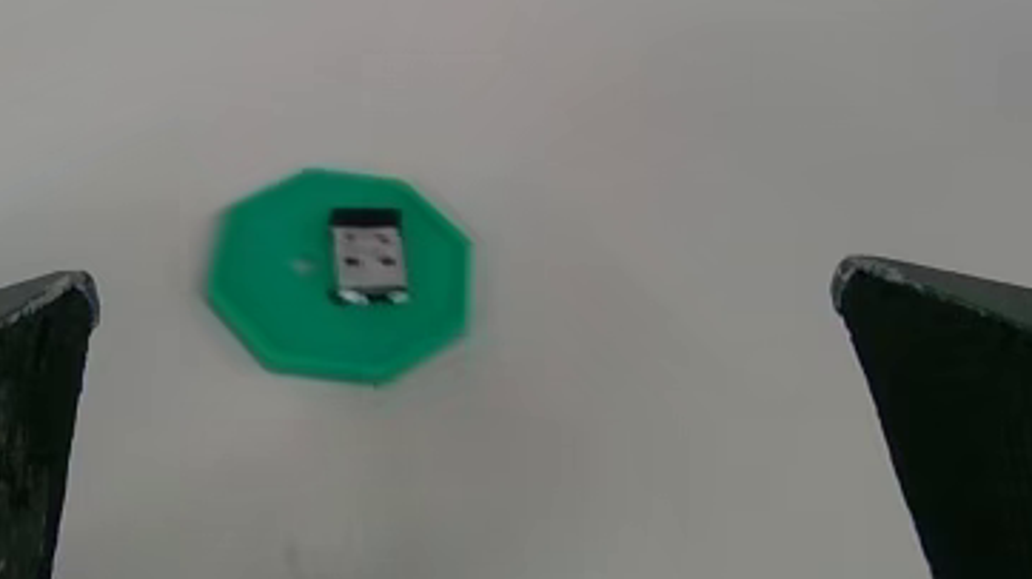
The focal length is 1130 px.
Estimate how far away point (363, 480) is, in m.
0.181
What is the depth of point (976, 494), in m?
0.082
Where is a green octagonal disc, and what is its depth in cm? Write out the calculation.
Position in the image: (269, 263)
Opposite edges: (214, 259), (468, 293)
Apparent size = √((468 - 214)² + (293 - 259)²) = 256 px
Physical size ≈ 4.6 cm
Distance = focal length · physical size / apparent size = 1130 · 4.6 / 256 = 20.3 cm
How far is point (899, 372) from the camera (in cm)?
9.3
